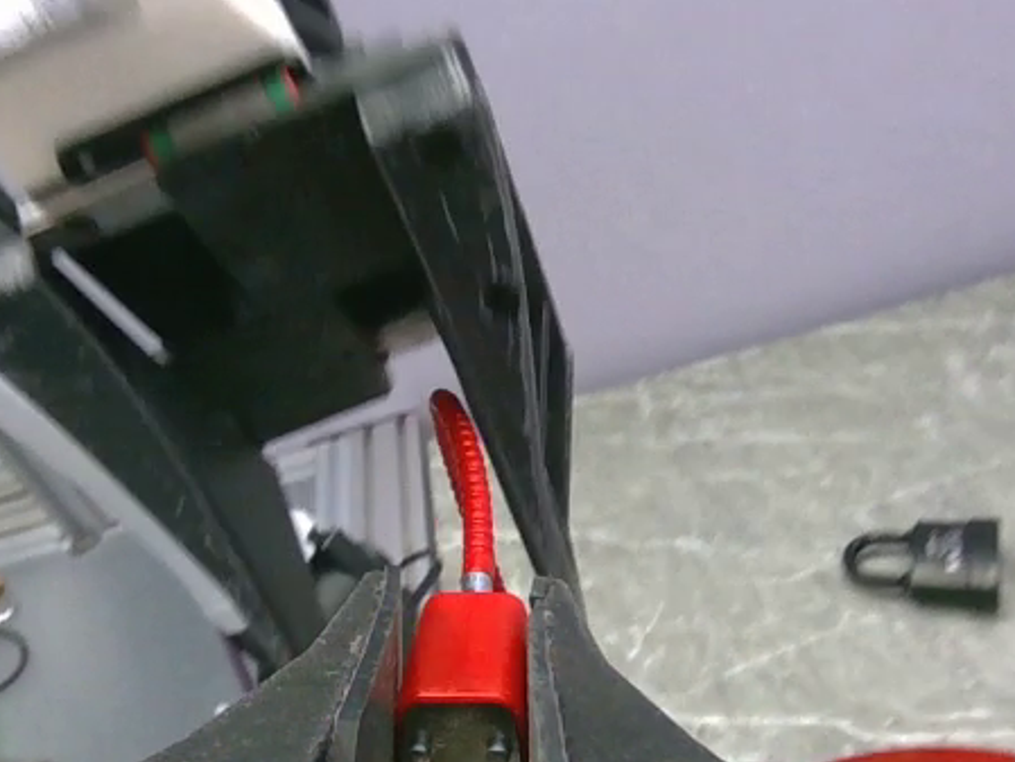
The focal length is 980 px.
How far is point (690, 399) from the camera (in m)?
0.767
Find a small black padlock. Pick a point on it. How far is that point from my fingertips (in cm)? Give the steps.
Where the fingertips would meet: at (472, 600), depth ≈ 14.9 cm
Small black padlock: at (941, 550), depth ≈ 57.4 cm
Ahead = object depth − fingertip depth = 57.4 − 14.9 = 42.5 cm
Right of the fingertips ≈ 25.9 cm
Down from the fingertips ≈ 2.4 cm
Distance = √(ahead² + right² + down²) = √(42.5² + 25.9² + 2.4²) = 49.8 cm
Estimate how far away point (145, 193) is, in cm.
18.0
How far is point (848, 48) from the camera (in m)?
0.671
